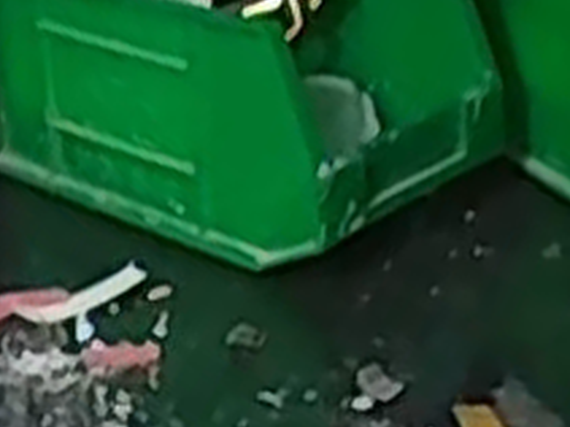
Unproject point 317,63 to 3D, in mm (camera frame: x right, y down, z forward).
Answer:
(12, -56, 612)

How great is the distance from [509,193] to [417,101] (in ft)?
0.150

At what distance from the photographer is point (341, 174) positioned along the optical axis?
1.679 ft

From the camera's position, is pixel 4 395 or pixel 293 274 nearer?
pixel 4 395

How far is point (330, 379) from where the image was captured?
0.478 metres

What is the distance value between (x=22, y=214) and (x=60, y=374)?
0.121 meters

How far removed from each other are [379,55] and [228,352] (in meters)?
0.146

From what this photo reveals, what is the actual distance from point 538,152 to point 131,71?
0.149 m

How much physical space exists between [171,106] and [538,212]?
13.0 cm

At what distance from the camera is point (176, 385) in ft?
1.565

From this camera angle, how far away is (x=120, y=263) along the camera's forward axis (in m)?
0.544

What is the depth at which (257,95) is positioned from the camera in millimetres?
509

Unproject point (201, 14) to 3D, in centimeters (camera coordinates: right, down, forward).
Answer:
(-2.6, -6.2, 51.6)

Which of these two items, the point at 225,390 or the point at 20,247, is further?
the point at 20,247

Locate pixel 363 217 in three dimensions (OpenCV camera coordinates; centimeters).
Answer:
(2.4, 0.1, 52.0)

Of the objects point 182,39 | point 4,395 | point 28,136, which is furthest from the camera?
point 28,136

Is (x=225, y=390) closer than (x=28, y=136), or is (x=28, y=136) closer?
(x=225, y=390)

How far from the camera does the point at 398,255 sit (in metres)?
0.542

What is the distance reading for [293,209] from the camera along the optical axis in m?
0.518

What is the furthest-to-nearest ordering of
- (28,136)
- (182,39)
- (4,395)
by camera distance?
(28,136) > (182,39) > (4,395)

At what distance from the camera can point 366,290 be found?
526 mm

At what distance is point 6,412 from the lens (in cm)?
47.0

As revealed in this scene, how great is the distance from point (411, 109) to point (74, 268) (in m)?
0.133
